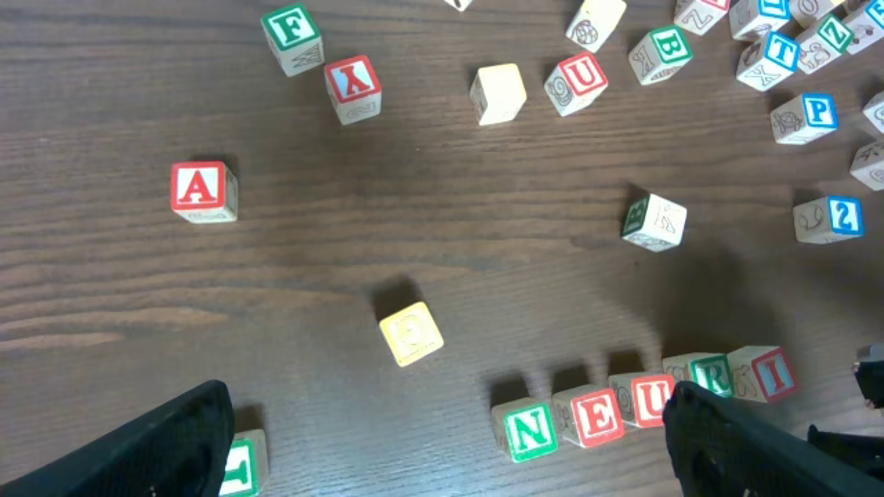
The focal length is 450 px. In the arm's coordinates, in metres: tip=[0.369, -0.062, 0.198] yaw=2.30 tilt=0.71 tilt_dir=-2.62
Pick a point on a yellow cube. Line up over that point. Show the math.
Yellow cube: at (409, 333)
Where the gripper would land: (386, 374)
Error right in the picture ≈ 0.011 m
Error up in the picture ≈ 0.024 m
Picture right, in the arm's axes = (cos(yaw), sin(yaw)) = (cos(2.30), sin(2.30)) = (-0.666, 0.746)
Picture up, in the arm's axes = (-sin(yaw), cos(yaw)) = (-0.746, -0.666)
Move = error right × picture right + error up × picture up = 0.011 × (-0.666, 0.746) + 0.024 × (-0.746, -0.666) = (-0.025, -0.008) m
Target = tip + move = (0.369, -0.062) + (-0.025, -0.008) = (0.344, -0.070) m
Length of the move = √((-0.025)² + (-0.008)²) = 0.026 m
Lined up before moving (within 0.02 m)? 0.026 ≥ 0.02, so no
